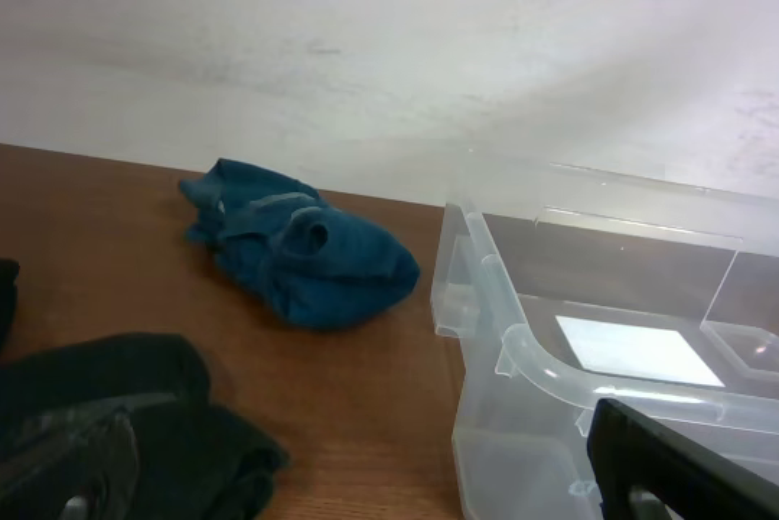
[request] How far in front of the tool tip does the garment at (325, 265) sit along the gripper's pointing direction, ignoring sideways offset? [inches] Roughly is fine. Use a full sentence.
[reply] The garment at (325, 265) lies ahead of the gripper tips, along the gripper axis, by 10 in.
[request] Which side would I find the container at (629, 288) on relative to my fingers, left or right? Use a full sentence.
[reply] Horizontally, the container at (629, 288) is offset from the gripper to the right.
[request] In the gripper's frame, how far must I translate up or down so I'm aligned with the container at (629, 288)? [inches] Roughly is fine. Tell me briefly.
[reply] The gripper should go 6 in down.
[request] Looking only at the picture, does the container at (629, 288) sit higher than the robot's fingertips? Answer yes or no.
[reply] Yes.
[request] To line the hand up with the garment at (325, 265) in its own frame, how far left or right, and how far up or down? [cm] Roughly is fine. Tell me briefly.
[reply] You'd move 3 cm left and 9 cm down.
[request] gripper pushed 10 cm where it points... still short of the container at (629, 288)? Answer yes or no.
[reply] Yes.
